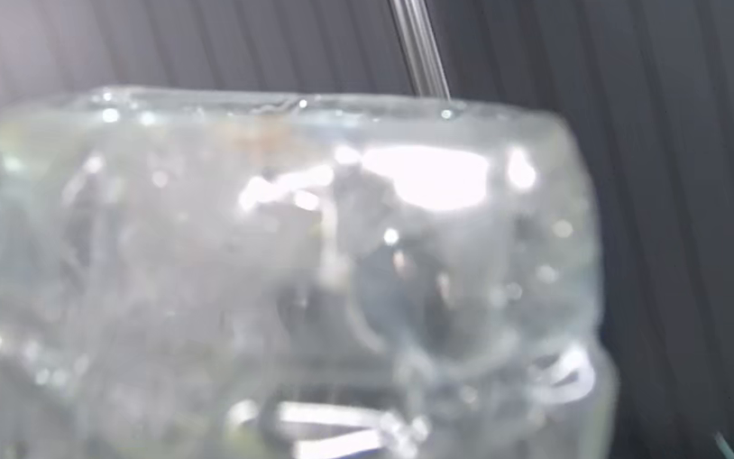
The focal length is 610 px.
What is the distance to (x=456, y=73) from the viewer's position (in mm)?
863

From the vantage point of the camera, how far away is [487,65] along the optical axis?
2.701 feet

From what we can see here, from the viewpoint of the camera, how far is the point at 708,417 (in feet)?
2.715

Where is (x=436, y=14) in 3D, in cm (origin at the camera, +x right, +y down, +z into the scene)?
(8.6, -27.5, 84.7)

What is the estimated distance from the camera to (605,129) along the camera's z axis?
75.2 cm

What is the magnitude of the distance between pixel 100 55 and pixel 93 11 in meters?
0.044

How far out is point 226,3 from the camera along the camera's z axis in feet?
2.248

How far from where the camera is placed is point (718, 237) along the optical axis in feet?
2.364

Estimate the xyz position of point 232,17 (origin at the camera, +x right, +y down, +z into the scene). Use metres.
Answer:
(-0.163, -0.237, 0.691)

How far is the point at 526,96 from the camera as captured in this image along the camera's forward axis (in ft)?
2.647

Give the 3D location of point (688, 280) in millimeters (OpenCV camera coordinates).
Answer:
(334, 46, 766)

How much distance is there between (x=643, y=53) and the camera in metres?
0.687

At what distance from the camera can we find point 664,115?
0.701 m

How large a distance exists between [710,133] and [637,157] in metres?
0.075
